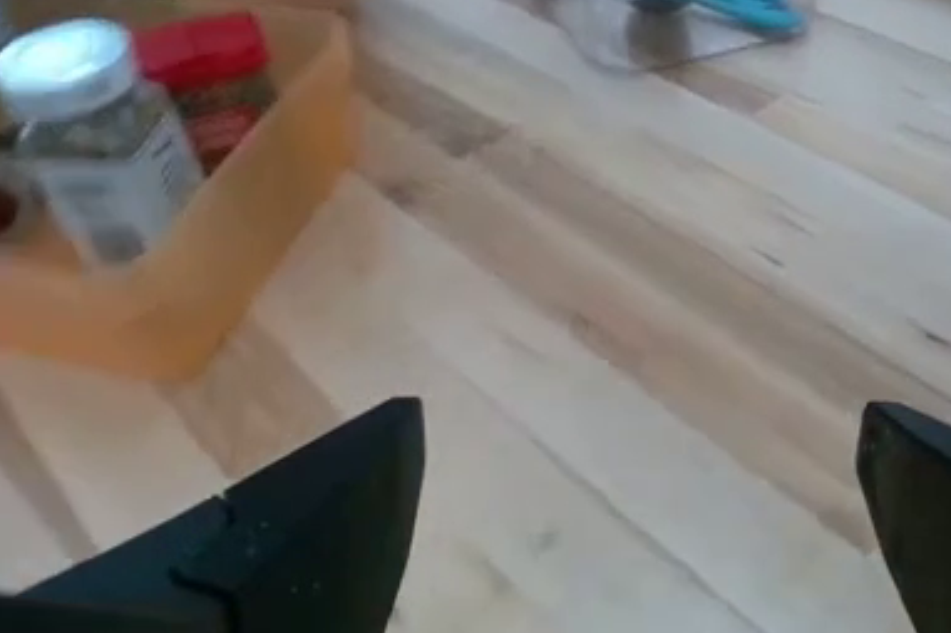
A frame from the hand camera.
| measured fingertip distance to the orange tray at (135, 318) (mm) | 243 |
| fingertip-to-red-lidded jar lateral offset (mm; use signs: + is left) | 162 |
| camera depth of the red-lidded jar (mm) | 330 |
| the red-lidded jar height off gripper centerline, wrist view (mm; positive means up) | 32 |
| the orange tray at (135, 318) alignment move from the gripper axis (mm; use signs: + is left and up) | 166, -53 |
